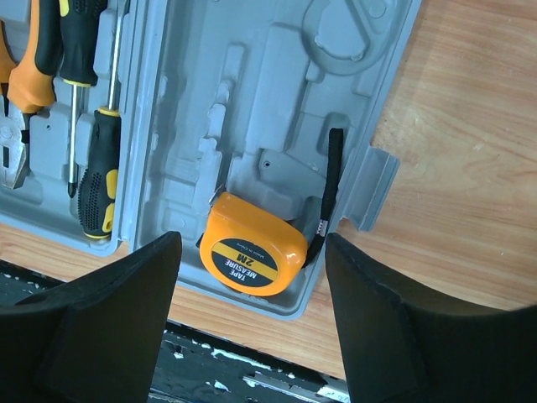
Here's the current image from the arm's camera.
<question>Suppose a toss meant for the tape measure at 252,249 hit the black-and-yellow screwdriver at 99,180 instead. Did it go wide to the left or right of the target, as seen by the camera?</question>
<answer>left</answer>
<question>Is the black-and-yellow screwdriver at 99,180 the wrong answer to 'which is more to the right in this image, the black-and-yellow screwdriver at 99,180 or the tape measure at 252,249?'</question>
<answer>yes</answer>
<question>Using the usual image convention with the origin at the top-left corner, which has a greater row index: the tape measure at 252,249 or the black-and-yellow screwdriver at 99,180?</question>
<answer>the tape measure</answer>
